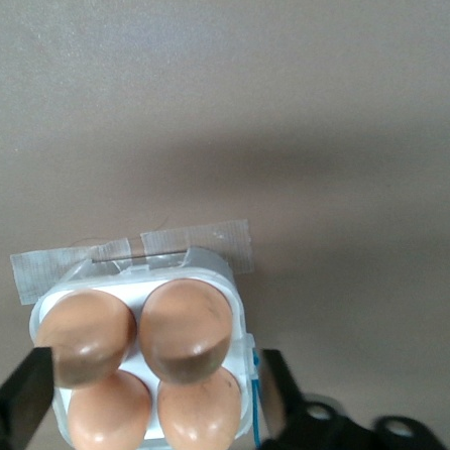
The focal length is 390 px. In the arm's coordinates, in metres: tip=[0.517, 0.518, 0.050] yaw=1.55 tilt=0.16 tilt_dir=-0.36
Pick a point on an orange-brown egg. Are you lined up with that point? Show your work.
Orange-brown egg: pixel (182, 329)
Spot straight below the gripper: (160, 361)
Offset right in the picture ≈ 0.010 m
Offset up in the picture ≈ 0.020 m
Picture right, in the arm's axes = (cos(yaw), sin(yaw)) = (cos(1.55), sin(1.55)) = (0.021, 1.000)
Picture up, in the arm's axes = (-sin(yaw), cos(yaw)) = (-1.000, 0.021)
Move = offset right × picture right + offset up × picture up = 0.010 × (0.021, 1.000) + 0.020 × (-1.000, 0.021) = (-0.020, 0.010) m
Target = tip + move = (0.517, 0.518) + (-0.020, 0.010) = (0.497, 0.528) m
Distance to move = √((-0.020)² + 0.010²) = 0.022 m
Lined up (within 0.02 m)? 0.022 ≥ 0.02, so no
